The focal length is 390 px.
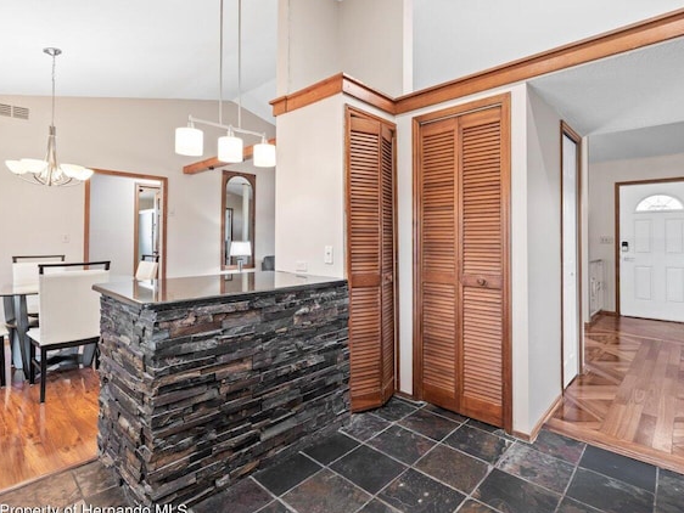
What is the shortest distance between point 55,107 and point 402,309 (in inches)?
199

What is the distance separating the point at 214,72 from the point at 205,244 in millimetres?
2787

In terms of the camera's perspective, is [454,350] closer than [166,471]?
No

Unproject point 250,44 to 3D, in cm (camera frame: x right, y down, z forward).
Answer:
(-102, -236, 421)

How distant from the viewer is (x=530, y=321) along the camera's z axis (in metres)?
2.36

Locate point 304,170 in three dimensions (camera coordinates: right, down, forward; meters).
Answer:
(-0.27, -0.61, 2.74)

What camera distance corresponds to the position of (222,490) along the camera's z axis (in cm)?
185

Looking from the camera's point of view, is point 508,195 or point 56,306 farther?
point 56,306

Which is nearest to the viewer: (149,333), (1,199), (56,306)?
(149,333)

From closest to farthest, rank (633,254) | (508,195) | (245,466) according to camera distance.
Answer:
1. (245,466)
2. (508,195)
3. (633,254)

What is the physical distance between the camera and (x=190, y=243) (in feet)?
20.7

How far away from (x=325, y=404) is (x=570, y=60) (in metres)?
2.39

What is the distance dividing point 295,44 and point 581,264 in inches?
121

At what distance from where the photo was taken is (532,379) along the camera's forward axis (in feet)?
7.87

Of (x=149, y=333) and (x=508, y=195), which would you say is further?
(x=508, y=195)

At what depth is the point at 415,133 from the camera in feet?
9.09

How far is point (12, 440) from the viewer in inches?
90.5

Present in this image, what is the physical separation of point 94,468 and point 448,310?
2.23 m

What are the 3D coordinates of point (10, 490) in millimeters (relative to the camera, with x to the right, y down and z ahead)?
(-1560, 1099, 1831)

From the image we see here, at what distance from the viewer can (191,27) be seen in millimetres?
3490

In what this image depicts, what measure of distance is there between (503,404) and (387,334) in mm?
846

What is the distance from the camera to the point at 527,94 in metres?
2.29

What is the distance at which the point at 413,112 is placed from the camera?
2.78 meters
